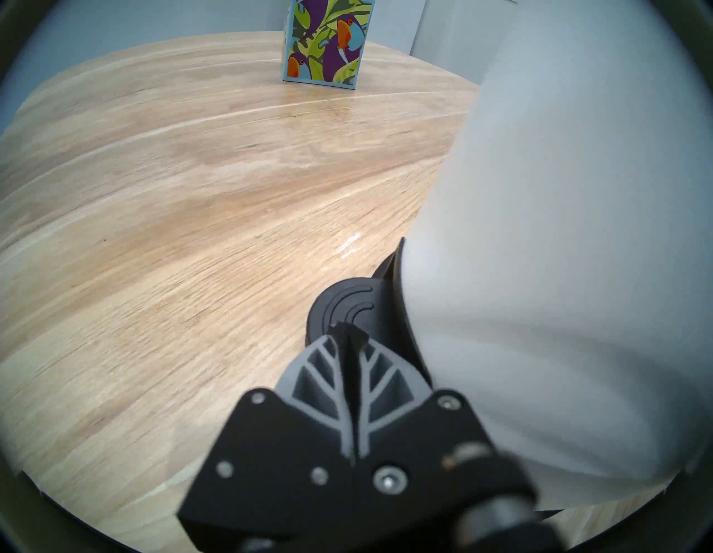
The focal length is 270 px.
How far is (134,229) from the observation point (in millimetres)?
153

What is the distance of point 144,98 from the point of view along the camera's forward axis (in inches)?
10.44

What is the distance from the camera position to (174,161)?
201mm

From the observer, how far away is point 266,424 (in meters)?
0.064

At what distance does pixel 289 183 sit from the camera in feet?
0.690

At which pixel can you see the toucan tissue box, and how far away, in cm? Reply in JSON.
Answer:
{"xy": [328, 43], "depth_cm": 32.9}

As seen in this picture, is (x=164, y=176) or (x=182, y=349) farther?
(x=164, y=176)

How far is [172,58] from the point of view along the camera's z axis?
0.375 m

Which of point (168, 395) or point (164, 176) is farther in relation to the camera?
point (164, 176)

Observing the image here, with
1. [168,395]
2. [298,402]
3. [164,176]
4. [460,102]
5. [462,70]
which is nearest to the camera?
[298,402]

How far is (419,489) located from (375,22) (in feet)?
8.484

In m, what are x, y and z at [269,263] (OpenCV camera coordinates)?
(-0.050, -0.004, 0.159)

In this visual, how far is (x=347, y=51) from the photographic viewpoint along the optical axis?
13.47 inches

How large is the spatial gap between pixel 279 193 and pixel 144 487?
7.42 inches

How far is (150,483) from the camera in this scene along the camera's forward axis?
81mm

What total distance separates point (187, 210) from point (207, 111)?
0.164 m

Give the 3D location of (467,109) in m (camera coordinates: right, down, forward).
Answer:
(0.212, -0.297, 0.464)

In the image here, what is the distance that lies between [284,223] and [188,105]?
0.721ft
